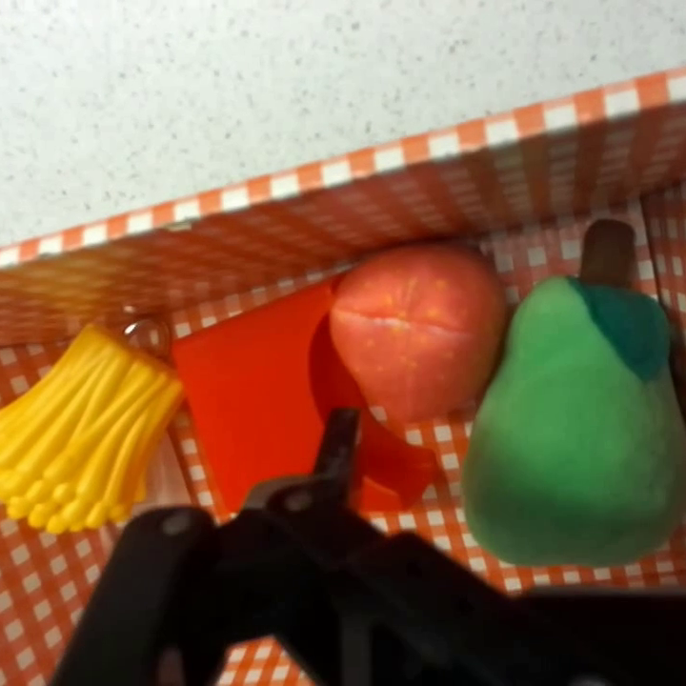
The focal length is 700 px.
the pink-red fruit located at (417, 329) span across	5 cm.
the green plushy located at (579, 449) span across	5 cm.
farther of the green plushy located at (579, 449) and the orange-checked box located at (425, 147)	The green plushy.
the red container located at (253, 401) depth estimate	22 cm.
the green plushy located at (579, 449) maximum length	8 cm.
